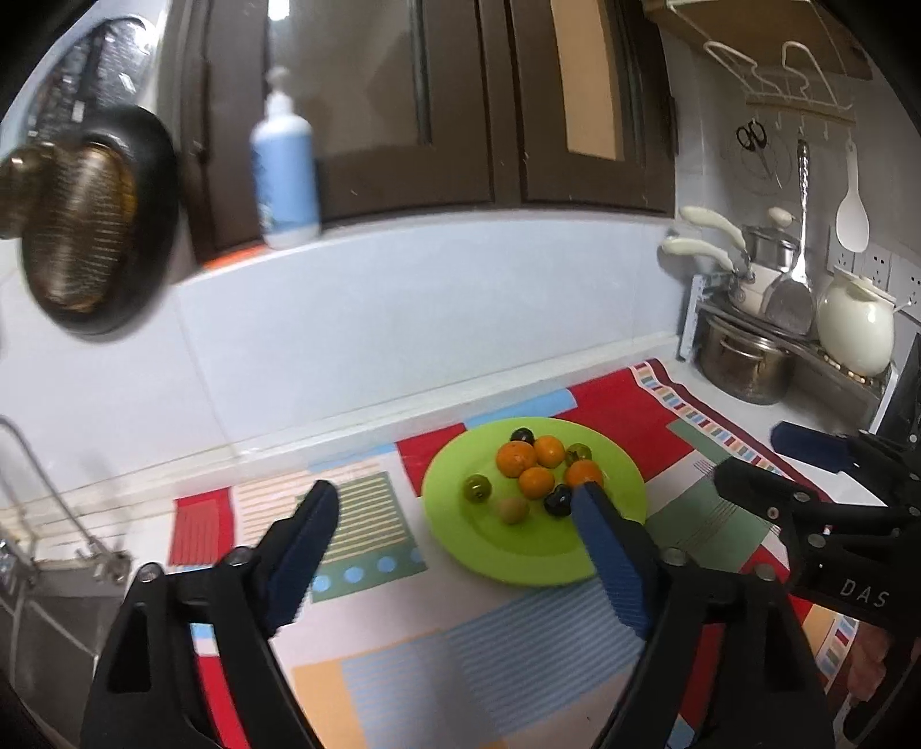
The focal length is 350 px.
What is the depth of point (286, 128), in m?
0.223
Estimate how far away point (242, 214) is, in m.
0.290
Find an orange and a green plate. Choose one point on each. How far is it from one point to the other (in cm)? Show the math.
Orange: pixel (516, 456), depth ≈ 34.4 cm
Green plate: pixel (541, 549), depth ≈ 27.8 cm
Offset across the image ≈ 7.3 cm
Depth offset = 34.4 - 27.8 = 6.6 cm
Straight-line distance = sqrt(offset across the image^2 + depth offset^2) = sqrt(7.3^2 + 6.6^2) = 9.8 cm
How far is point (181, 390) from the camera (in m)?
0.286
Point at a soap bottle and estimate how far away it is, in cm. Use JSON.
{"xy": [282, 139], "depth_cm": 22.5}
